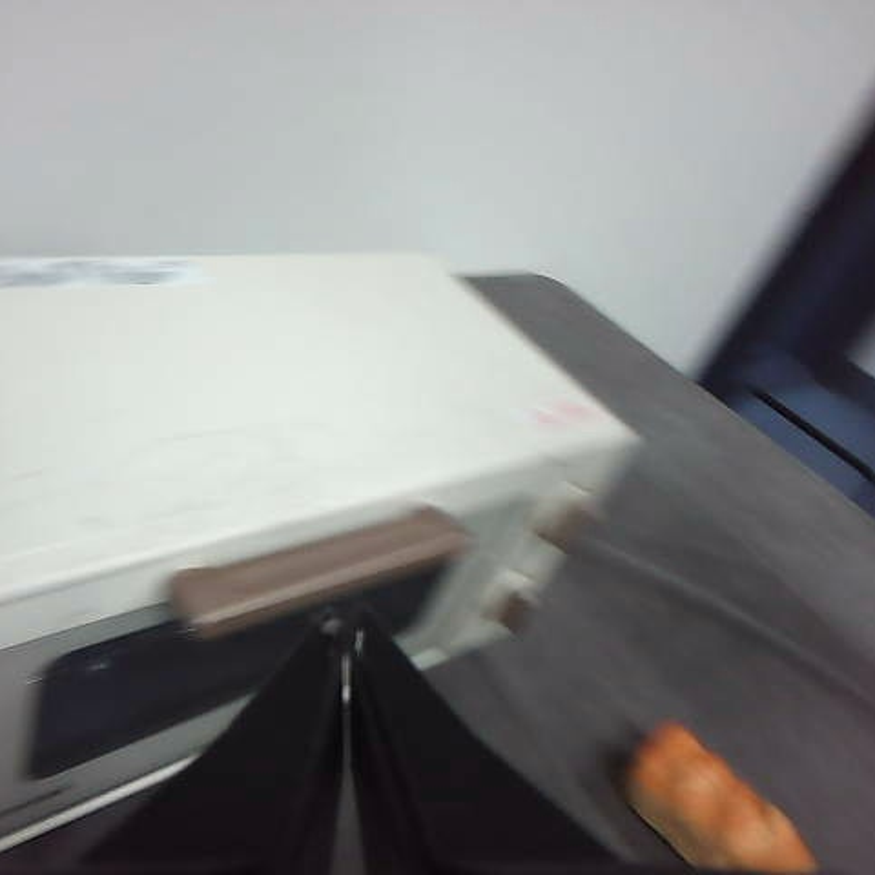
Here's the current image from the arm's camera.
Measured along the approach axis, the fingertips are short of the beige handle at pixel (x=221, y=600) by 157 mm.
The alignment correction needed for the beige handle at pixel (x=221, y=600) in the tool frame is 47 mm to the left and 90 mm down.
